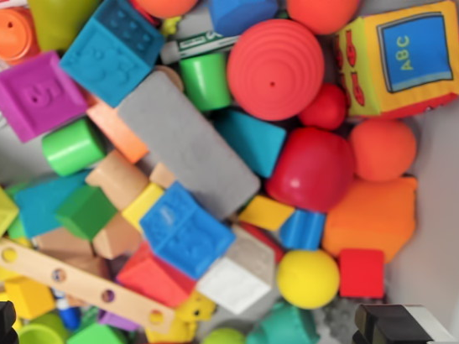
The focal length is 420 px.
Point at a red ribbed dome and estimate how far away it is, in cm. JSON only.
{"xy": [275, 69], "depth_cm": 32.3}
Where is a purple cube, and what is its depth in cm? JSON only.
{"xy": [37, 94], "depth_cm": 34.2}
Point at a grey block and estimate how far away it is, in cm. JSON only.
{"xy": [185, 143], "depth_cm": 34.4}
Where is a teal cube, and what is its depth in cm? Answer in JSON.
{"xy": [112, 49], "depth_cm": 31.6}
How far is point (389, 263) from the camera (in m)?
0.45
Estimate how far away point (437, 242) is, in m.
0.37
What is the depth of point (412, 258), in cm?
40.9
